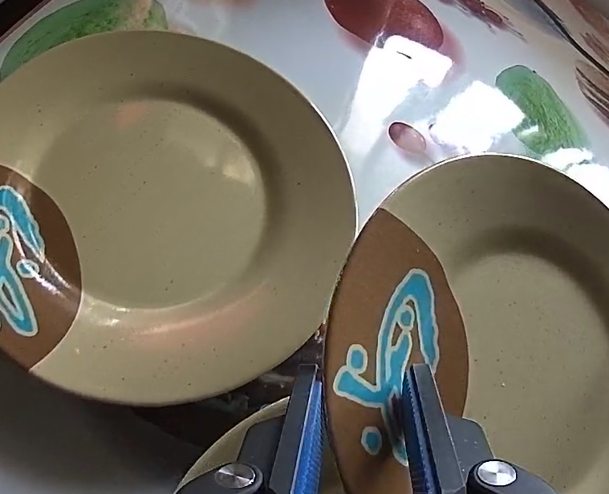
The extra depth of the surface at x=192, y=135 over the surface at x=533, y=470 is 5.1 cm.
The depth at the surface at x=161, y=115 is 18.2 cm.
The straight-line distance between the surface at x=306, y=361 and the surface at x=161, y=115 is 10.7 cm.
A string stretched from the surface at x=481, y=225 to the surface at x=294, y=219 would measure 6.5 cm.
In this image, the depth of the surface at x=294, y=219 is roughly 17.6 cm.
The estimated distance from the surface at x=533, y=470 to the surface at x=192, y=135 is 16.9 cm.
The range from the camera to the surface at x=481, y=225 is 14.8 cm.
